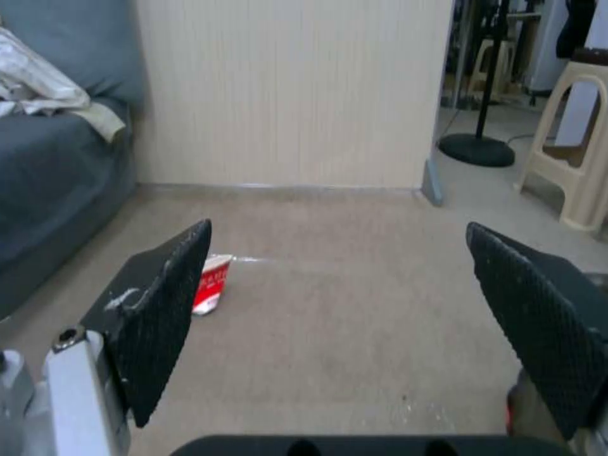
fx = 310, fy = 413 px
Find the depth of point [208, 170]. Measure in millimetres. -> 1234 millimetres
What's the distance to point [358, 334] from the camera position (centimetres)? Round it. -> 70 centimetres
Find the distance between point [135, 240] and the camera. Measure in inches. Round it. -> 37 inches
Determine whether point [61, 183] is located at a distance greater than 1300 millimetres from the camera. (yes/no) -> No
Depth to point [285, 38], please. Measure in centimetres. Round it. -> 110 centimetres
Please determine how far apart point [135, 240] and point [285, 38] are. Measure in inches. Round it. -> 28 inches
